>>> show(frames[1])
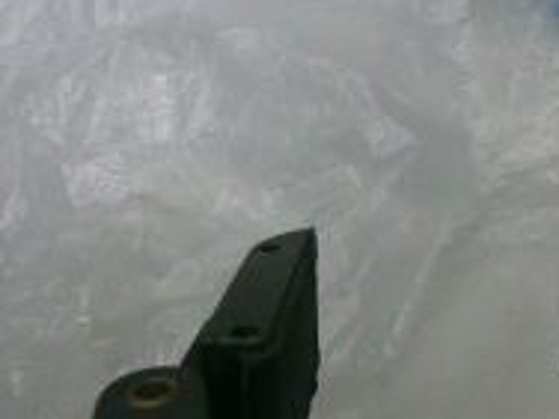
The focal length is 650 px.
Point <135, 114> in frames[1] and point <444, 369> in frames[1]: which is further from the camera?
I think point <135, 114> in frames[1].
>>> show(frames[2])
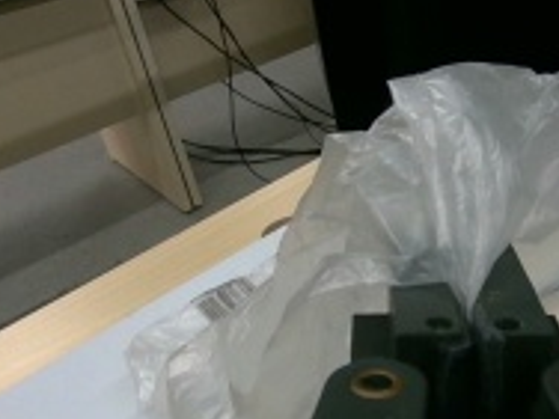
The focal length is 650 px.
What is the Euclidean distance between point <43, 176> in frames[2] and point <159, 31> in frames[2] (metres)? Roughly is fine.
Just about 0.93 m.
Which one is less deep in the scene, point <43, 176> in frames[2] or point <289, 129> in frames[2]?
Should be point <289, 129> in frames[2].
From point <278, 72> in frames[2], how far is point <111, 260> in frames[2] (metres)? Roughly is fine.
0.72 m
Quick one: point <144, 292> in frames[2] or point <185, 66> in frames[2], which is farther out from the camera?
My answer is point <185, 66> in frames[2].
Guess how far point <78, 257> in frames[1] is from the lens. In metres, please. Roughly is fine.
It's roughly 0.19 m from the lens.
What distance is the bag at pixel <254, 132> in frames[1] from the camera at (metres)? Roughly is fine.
Estimated at 0.20 m.
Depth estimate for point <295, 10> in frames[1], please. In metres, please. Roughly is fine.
It's 0.22 m away.
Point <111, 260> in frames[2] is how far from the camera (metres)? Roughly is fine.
Maybe 1.89 m.
